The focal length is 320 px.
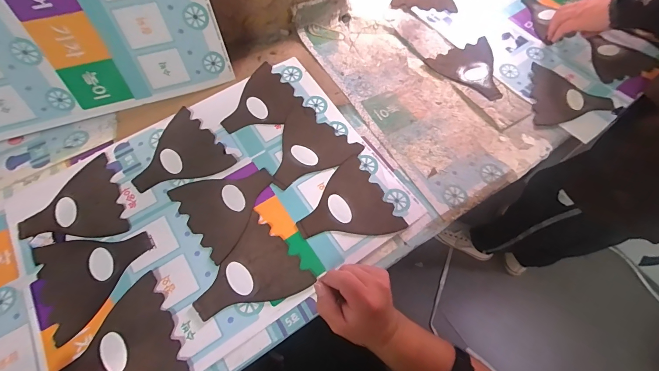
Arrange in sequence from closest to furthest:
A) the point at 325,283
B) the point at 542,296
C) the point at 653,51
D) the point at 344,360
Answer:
the point at 325,283
the point at 344,360
the point at 653,51
the point at 542,296

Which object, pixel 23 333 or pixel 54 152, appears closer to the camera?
pixel 23 333

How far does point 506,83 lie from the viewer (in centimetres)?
62.9

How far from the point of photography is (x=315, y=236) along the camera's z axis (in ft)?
1.564

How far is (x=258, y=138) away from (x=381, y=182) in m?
0.221

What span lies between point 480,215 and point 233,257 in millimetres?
957

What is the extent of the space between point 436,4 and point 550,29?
0.787 feet

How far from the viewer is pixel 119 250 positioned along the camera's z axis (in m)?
0.466

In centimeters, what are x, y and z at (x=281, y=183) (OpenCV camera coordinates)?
(-7.7, -0.2, 51.6)

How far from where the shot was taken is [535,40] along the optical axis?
0.685m

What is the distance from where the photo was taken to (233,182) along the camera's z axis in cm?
51.7

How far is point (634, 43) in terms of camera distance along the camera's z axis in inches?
27.08

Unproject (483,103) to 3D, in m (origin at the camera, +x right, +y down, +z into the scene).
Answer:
(0.288, -0.155, 0.604)

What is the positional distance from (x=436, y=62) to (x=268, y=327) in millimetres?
573

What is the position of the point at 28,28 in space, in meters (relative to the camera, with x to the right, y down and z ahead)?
(-0.445, -0.232, 0.476)

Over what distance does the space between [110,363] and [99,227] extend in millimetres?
197

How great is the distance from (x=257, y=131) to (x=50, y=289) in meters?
0.369

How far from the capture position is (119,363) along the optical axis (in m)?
0.395

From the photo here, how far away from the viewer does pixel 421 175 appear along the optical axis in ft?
1.722

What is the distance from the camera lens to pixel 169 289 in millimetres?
443

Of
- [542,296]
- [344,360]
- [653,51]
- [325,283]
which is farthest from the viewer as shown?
[542,296]

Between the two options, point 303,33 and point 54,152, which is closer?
point 54,152

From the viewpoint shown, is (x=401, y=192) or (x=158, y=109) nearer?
(x=401, y=192)
